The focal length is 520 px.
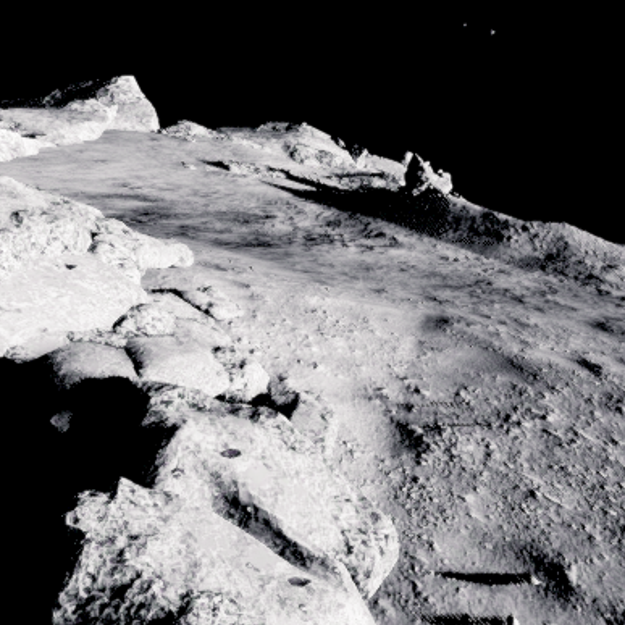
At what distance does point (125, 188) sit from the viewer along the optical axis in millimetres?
25879

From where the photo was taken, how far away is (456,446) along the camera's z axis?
3.74 m

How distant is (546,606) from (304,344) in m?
2.87

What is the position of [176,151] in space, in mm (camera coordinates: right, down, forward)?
(-10588, -12910, 40704)

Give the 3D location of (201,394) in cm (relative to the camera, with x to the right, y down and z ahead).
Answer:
(-52, 37, 261)

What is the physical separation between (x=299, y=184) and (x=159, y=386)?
3988cm

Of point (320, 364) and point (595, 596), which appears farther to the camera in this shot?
point (320, 364)

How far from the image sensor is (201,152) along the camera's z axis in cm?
4263

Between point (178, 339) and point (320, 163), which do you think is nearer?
point (178, 339)

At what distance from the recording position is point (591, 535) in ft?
9.48

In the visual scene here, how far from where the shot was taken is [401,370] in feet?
16.5

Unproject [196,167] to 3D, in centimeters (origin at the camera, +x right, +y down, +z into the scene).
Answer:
(-820, -1054, 3689)

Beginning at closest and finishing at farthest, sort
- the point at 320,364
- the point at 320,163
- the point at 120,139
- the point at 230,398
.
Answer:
the point at 230,398, the point at 320,364, the point at 120,139, the point at 320,163

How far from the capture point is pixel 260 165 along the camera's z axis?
44.6 meters

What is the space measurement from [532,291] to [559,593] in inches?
515

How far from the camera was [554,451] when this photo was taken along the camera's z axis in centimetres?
376

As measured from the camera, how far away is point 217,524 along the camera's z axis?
2000 millimetres

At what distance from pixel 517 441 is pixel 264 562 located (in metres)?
2.59

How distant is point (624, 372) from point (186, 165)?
34171 mm

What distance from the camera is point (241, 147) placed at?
4972 cm

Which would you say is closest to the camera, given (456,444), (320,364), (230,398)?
(230,398)

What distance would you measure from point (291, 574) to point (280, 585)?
8 centimetres

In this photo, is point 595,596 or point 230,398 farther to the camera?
point 230,398
